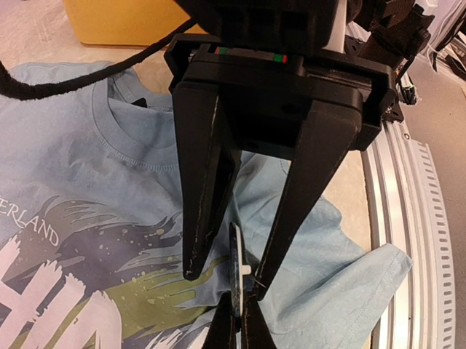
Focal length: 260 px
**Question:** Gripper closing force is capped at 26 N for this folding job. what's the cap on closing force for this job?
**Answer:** The closing force is capped at 26 N.

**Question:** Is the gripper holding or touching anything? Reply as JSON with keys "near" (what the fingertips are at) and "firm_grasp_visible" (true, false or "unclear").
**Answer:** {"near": "light blue t-shirt", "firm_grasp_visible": "unclear"}

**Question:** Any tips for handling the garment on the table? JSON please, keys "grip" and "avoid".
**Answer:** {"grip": "pinch a fold of fabric gently and lift slowly", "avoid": "dragging or scraping the fingertips across the printed area"}

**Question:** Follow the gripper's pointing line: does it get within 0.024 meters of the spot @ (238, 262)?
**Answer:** yes

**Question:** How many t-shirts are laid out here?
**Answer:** Just one

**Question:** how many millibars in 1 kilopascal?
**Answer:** 10 millibars

